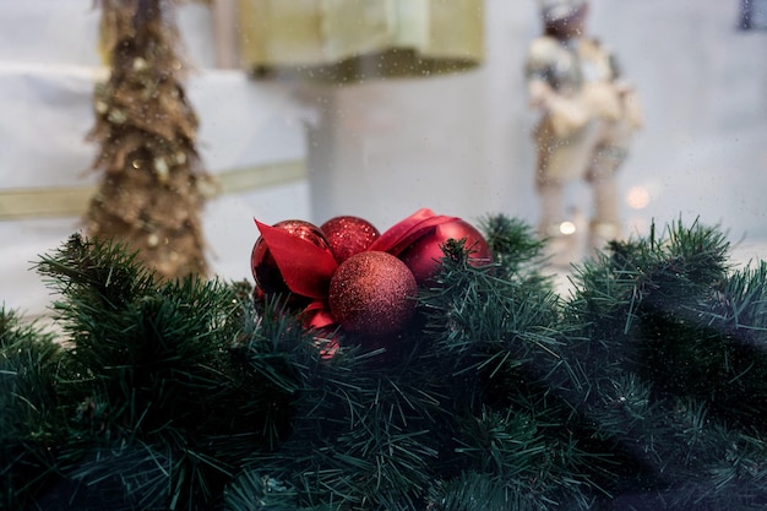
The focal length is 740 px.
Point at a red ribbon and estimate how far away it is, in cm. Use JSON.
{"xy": [324, 265], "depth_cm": 53.4}
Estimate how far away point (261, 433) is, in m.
0.474
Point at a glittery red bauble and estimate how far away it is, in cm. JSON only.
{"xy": [434, 253], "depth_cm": 52.8}
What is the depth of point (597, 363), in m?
0.493
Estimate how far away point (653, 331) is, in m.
0.494
